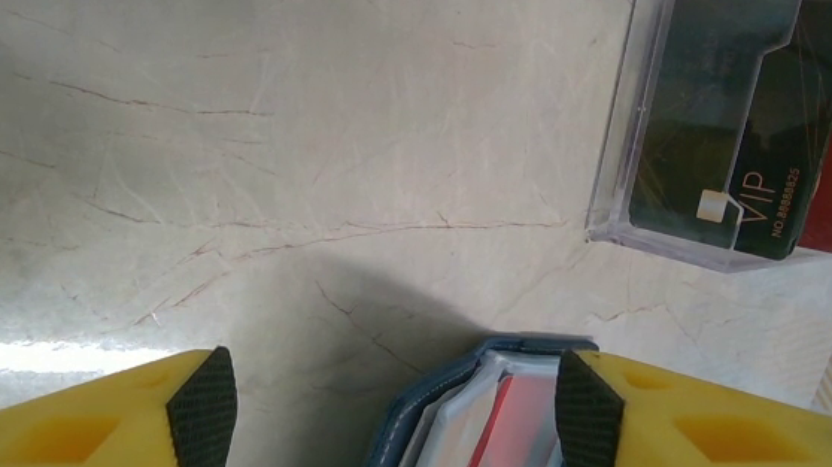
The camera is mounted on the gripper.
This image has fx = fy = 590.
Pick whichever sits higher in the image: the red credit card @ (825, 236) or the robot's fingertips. the red credit card @ (825, 236)
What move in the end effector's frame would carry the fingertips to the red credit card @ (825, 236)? right: 5.1 inches, then down: 0.9 inches, then forward: 3.0 inches
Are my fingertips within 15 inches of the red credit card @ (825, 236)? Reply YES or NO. YES
